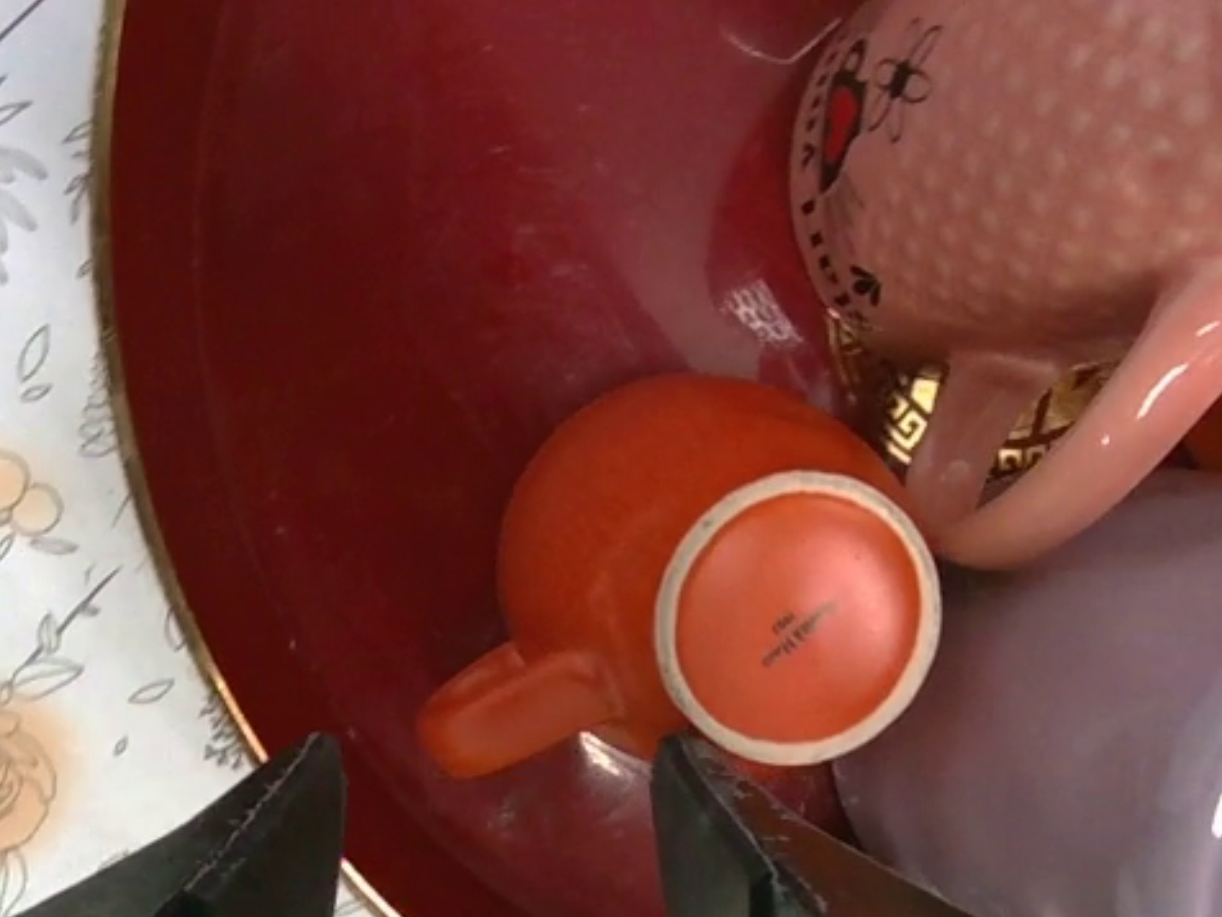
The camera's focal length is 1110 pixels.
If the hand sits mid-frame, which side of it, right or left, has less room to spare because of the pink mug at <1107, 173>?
Right

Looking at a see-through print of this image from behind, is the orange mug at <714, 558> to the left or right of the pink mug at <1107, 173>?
Right

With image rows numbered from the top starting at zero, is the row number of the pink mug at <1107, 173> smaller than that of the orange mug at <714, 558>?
Yes

